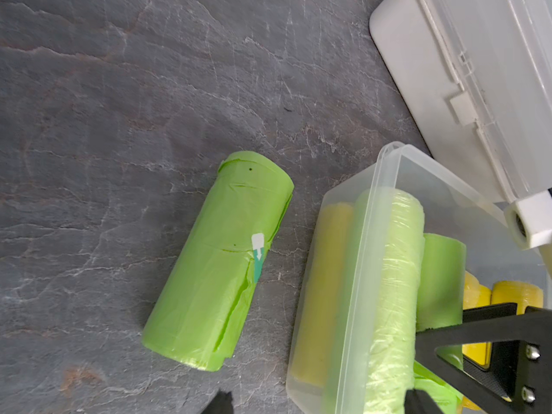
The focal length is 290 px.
The longest visible dimension of the green roll at [197, 317] is 0.122 m.
The picture puts the storage box at [481, 54] at a depth of 0.271 m.
The estimated width of the green roll at [197, 317] is 0.048 m.
The depth of the green roll at [197, 317] is 0.158 m.
